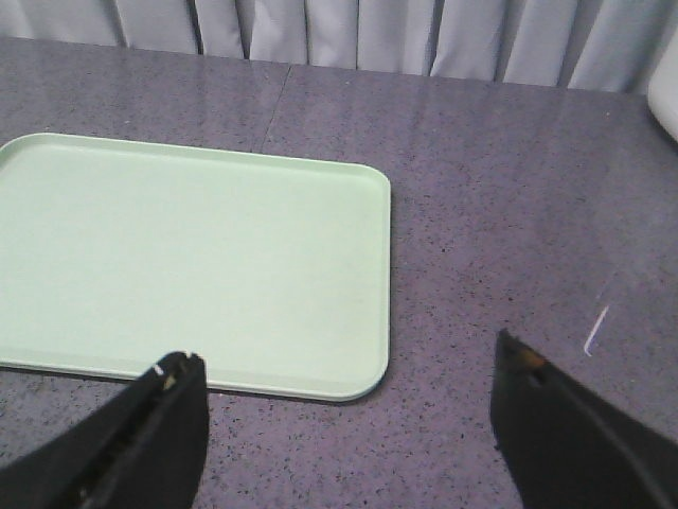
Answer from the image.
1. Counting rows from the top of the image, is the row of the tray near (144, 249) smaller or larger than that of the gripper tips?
The row number is smaller for the tray near (144, 249).
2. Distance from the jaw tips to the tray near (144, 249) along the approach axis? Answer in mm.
Around 297 millimeters forward.
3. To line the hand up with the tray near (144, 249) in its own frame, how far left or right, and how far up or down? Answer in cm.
Move 16.0 centimeters to the left and 8.4 centimeters down.
